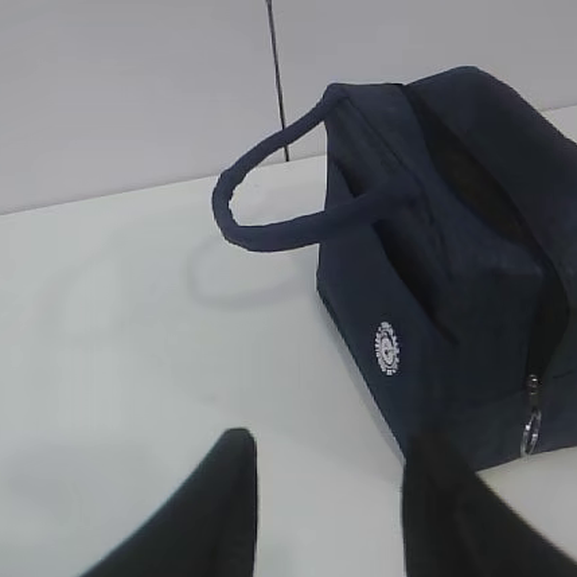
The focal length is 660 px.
If the image were cropped to keep only x >= width / 2, would the white emblem be cut out?
No.

If the camera pans right, does the white emblem leave the frame earlier or later than whatever is at the centre right now?
Later.

